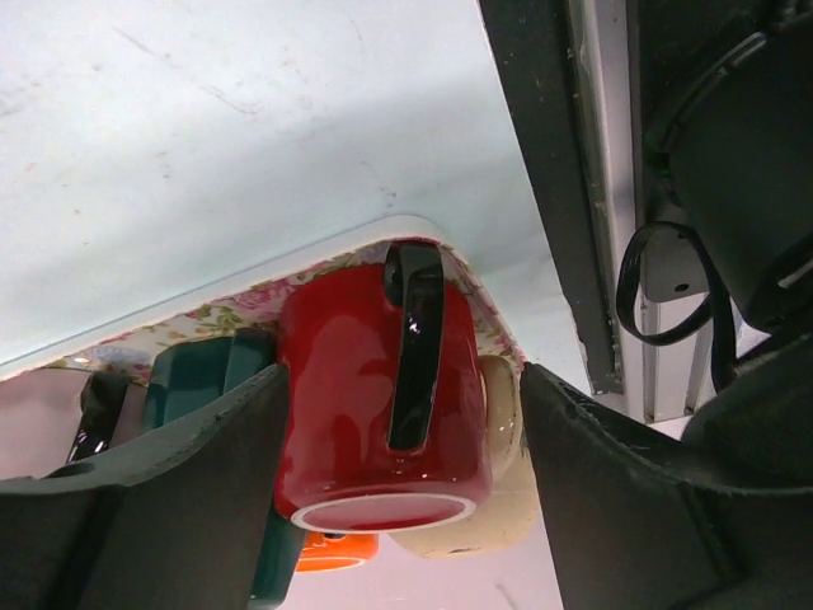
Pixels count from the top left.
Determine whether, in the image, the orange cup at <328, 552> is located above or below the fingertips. Below
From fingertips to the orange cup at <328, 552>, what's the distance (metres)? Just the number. 0.174
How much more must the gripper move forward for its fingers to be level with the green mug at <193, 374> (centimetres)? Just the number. 4.0
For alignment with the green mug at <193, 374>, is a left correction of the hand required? Yes
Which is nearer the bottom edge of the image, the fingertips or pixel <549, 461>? Pixel <549, 461>
